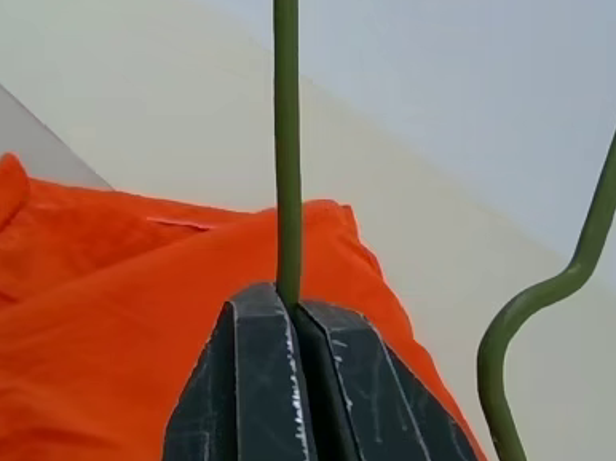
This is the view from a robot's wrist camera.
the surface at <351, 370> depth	6.9 centimetres
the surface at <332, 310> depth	8.4 centimetres
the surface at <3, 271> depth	25.6 centimetres
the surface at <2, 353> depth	21.4 centimetres
